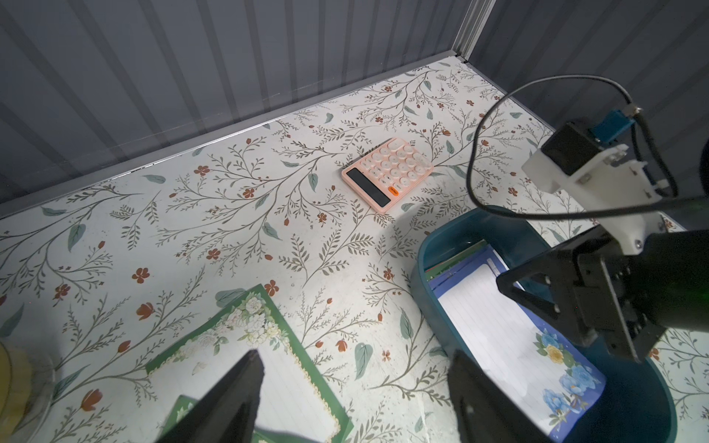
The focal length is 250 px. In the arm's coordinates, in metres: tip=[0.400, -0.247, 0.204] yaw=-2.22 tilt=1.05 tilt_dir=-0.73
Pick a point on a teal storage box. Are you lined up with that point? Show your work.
Teal storage box: pixel (631, 414)
Going straight down, the gripper lands at: (328, 380)
Error right in the image ≈ 0.294 m
Error up in the image ≈ -0.028 m
Image right, in the arm's axes = (cos(yaw), sin(yaw)) = (cos(-2.22), sin(-2.22)) = (-0.605, -0.797)
Image up, in the arm's axes = (-sin(yaw), cos(yaw)) = (0.797, -0.605)
Move = error right * image right + error up * image up = 0.294 * (-0.605, -0.797) + (-0.028) * (0.797, -0.605) = (-0.200, -0.217) m
New position = tip + move = (0.400, -0.247) + (-0.200, -0.217) = (0.200, -0.464) m
Length of the move = sqrt((-0.200)^2 + (-0.217)^2) = 0.295 m
Lined up (within 0.02 m)? 0.295 >= 0.02, so no
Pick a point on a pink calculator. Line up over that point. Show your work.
Pink calculator: pixel (387, 172)
Going straight down, the gripper lands at: (328, 380)
Error right in the image ≈ 0.076 m
Error up in the image ≈ 0.252 m
Image right, in the arm's axes = (cos(yaw), sin(yaw)) = (cos(-2.22), sin(-2.22)) = (-0.605, -0.797)
Image up, in the arm's axes = (-sin(yaw), cos(yaw)) = (0.797, -0.605)
Move = error right * image right + error up * image up = 0.076 * (-0.605, -0.797) + 0.252 * (0.797, -0.605) = (0.155, -0.213) m
New position = tip + move = (0.400, -0.247) + (0.155, -0.213) = (0.555, -0.460) m
Length of the move = sqrt(0.155^2 + (-0.213)^2) = 0.263 m
Already lined up (within 0.02 m)? 0.263 >= 0.02, so no
